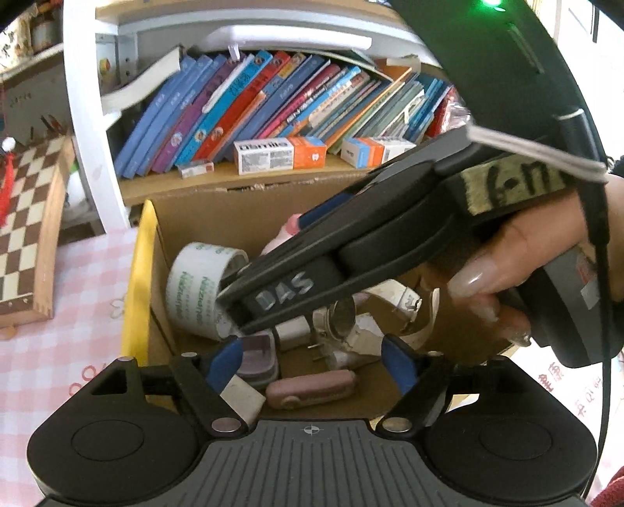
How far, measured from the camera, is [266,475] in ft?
0.147

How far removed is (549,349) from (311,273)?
1.216 ft

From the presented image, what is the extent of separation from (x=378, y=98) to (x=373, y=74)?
0.167 feet

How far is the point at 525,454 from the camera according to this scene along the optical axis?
4.0cm

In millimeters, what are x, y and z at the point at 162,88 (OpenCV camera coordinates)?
(-229, -274, 336)

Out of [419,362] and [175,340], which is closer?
[419,362]

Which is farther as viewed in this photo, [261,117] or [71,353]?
[261,117]

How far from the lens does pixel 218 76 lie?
35.5 cm

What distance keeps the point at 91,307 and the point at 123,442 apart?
306 mm

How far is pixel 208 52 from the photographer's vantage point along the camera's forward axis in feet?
1.100

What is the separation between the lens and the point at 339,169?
0.471 meters

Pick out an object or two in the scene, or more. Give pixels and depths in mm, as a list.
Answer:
- white plug [300,330]: 246 mm
- mauve oblong case [312,390]: 200 mm
- tape roll [194,288]: 206 mm

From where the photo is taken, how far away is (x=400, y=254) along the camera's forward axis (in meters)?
0.075

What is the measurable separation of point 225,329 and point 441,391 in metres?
0.190

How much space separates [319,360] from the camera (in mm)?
251

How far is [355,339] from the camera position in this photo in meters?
0.221

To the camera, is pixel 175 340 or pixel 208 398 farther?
pixel 175 340

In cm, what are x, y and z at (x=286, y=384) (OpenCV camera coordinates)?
(-2.0, 8.4, 20.0)
